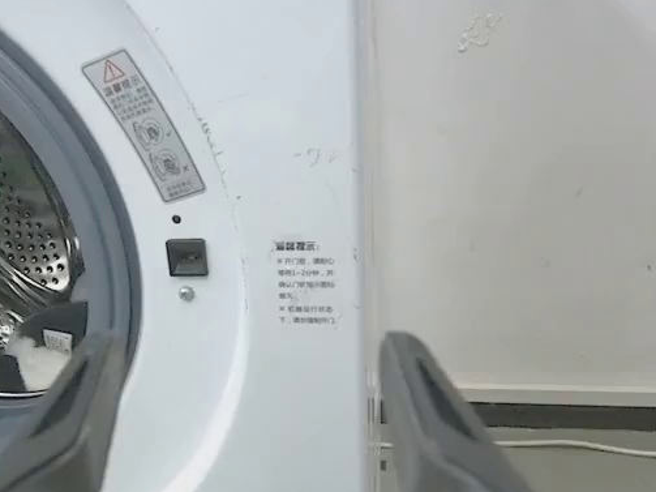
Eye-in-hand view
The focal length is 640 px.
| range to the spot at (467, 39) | 81 cm |
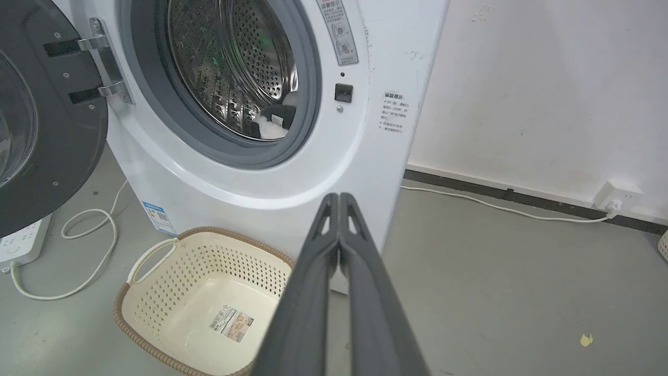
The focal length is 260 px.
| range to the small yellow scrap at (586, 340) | 57 cm |
